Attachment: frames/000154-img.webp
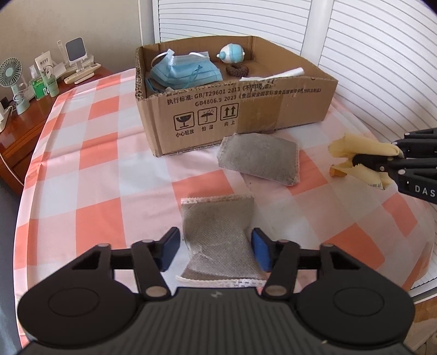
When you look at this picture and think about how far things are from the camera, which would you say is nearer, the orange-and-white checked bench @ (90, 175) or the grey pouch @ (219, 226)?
The grey pouch

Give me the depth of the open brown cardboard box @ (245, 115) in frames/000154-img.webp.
Around 0.216 m

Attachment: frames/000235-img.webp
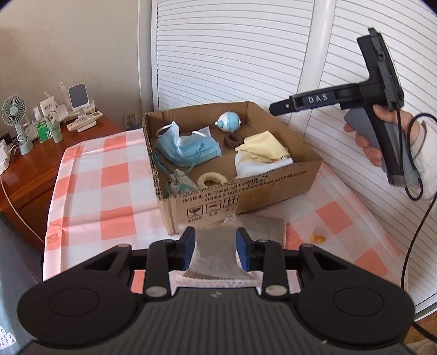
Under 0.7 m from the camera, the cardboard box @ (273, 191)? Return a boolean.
True

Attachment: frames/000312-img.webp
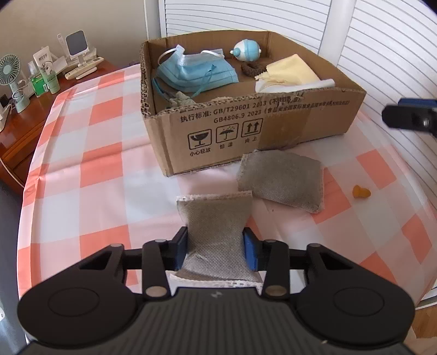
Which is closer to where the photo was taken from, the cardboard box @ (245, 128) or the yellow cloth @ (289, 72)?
The cardboard box

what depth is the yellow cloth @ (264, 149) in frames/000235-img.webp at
Around 0.364 m

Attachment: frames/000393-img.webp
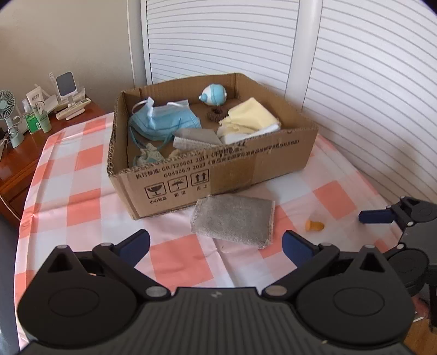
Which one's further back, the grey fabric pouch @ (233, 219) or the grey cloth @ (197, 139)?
The grey cloth

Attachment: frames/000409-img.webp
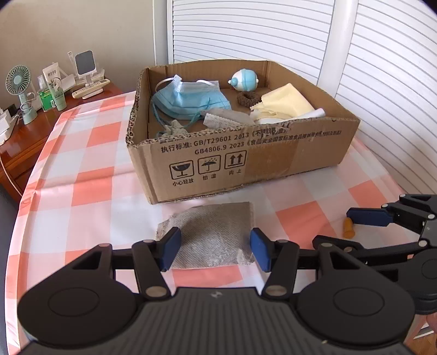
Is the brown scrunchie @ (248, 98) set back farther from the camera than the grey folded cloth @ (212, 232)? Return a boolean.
True

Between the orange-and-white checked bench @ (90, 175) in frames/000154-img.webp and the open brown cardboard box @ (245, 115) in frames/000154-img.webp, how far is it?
Around 0.193 m

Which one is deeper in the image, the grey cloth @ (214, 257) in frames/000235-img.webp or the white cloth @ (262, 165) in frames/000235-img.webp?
The white cloth

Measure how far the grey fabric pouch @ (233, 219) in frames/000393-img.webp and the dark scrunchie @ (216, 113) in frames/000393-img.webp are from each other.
Around 0.228 m

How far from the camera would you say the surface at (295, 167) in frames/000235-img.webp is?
Around 0.272 m

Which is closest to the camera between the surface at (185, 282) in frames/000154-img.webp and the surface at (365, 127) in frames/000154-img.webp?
The surface at (185, 282) in frames/000154-img.webp

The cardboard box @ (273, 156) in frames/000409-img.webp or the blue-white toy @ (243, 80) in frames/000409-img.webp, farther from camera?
The blue-white toy

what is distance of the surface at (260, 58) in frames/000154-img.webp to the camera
Around 0.373 m

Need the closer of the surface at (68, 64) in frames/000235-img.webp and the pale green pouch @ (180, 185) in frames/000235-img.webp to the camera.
The pale green pouch @ (180, 185) in frames/000235-img.webp

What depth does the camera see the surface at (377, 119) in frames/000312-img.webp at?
Around 0.336 m

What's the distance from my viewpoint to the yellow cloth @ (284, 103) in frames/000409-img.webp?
Around 0.267 m

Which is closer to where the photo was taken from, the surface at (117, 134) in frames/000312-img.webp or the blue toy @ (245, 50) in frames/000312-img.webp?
The surface at (117, 134) in frames/000312-img.webp

